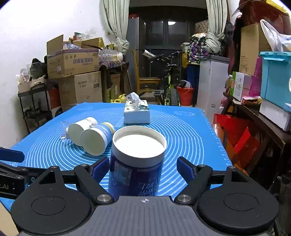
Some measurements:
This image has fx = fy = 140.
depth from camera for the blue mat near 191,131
Approximately 0.43 m

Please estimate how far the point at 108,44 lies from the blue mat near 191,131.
Approximately 1.98 m

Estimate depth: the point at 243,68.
Approximately 0.78 m

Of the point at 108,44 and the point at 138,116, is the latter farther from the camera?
No

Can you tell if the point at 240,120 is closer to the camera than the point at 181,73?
Yes

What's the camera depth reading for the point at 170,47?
Approximately 2.64 m

